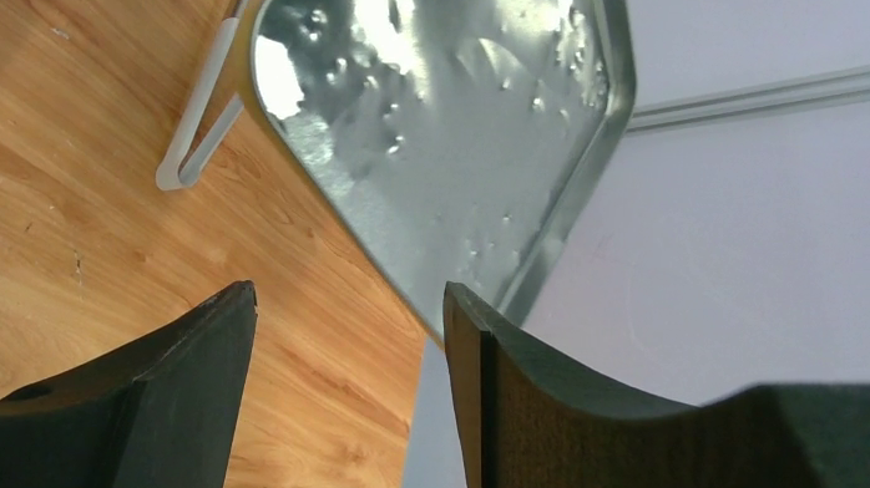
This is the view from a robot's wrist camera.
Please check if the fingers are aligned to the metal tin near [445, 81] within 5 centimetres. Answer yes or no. yes
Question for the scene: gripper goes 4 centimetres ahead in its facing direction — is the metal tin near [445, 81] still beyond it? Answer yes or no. yes
